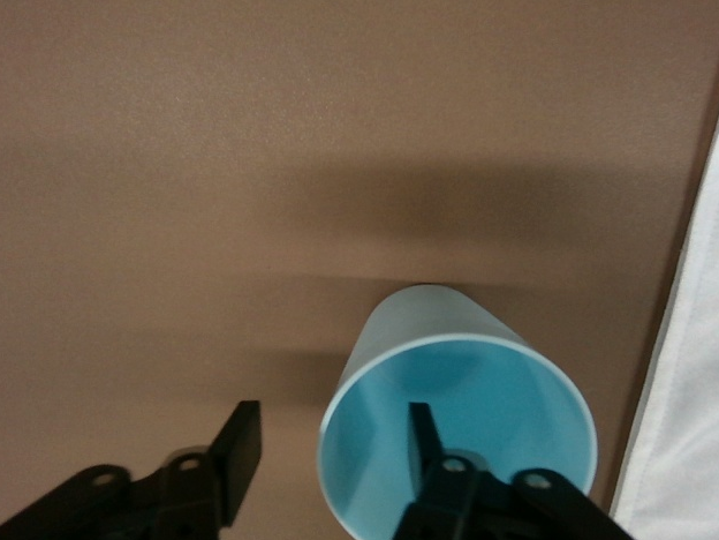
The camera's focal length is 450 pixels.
The blue cup located at (456,435) — depth?
The blue cup located at (456,435) sits about 7.2 inches away.
How far are the blue cup located at (456,435) and the point at (188,383) from each other?
My estimate is 4.9 inches.
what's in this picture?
A light blue cup on a brown surface, with one of the gripper's two black fingers reaching into its opening.
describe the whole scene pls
The wrist camera is looking at a plain brown surface with soft shadows across it. A light blue cup sits near the bottom with its open end facing the camera, and one black gripper finger is in front of or inside the opening while the other is off to its left. Along the right edge there's a strip of white material that looks like cloth.
Distance of the point at (682,372) from the lens?
Roughly 7.9 inches from the viewpoint.
